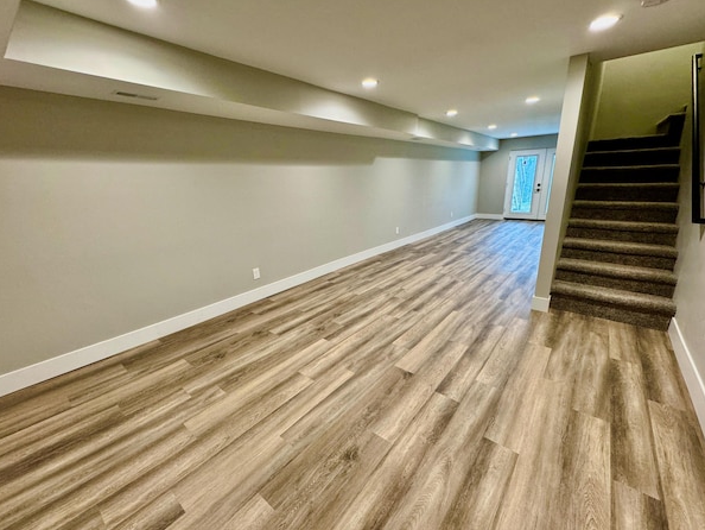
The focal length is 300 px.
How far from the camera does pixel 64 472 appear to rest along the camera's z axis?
1.49 meters

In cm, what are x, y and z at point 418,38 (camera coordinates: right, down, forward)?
(47, -163, 217)

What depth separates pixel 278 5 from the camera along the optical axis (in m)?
1.71

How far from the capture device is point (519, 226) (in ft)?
26.0

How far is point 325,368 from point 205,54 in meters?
2.56

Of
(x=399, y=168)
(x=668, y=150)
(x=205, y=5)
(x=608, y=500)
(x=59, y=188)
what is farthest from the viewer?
(x=399, y=168)

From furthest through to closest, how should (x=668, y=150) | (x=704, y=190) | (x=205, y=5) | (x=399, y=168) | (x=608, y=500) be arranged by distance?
(x=399, y=168)
(x=668, y=150)
(x=704, y=190)
(x=205, y=5)
(x=608, y=500)

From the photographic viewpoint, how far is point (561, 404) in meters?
1.91

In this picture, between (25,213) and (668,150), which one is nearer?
(25,213)

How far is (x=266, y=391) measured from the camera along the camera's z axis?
2.05m

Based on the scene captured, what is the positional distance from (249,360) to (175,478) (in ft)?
3.20

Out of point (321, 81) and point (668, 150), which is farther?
point (668, 150)

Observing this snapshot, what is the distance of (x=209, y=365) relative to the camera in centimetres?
233

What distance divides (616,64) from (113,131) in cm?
691

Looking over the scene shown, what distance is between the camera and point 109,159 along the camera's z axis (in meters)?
2.25

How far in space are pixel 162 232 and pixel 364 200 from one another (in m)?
3.09

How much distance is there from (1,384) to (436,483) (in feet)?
9.28

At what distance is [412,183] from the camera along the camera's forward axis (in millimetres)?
6099

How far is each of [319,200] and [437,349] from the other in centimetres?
254

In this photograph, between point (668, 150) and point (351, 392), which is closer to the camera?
point (351, 392)

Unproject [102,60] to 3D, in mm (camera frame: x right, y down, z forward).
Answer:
(-1514, -1241, 1781)

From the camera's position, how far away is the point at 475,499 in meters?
1.35

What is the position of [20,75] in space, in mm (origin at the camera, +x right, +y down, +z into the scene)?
(-1898, -1084, 1672)
